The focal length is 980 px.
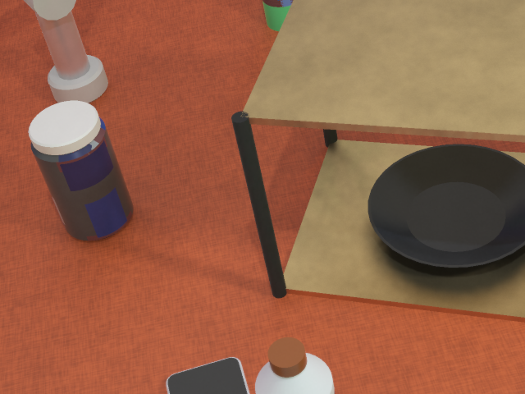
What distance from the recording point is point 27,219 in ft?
3.775

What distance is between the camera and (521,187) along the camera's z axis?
1028 millimetres

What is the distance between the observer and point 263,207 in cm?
91.3

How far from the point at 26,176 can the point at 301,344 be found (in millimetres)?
555

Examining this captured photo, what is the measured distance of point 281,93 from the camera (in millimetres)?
861

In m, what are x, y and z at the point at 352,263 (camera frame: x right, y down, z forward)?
(0.093, 0.068, 1.011)

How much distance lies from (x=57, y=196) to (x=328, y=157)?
31.2 centimetres

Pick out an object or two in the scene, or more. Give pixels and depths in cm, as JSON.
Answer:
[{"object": "jar", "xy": [80, 170], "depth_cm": 102.8}]

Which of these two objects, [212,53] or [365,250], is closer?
[365,250]

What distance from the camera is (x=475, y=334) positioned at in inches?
36.65

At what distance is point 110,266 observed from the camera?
3.522ft

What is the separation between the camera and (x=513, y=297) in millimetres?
946

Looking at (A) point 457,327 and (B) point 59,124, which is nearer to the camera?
(A) point 457,327

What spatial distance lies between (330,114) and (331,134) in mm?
313

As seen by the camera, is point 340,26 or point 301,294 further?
point 301,294

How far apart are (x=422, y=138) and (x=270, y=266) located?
0.285 meters

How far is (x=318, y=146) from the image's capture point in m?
1.161

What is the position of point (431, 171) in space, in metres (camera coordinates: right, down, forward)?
(0.186, -0.028, 1.073)
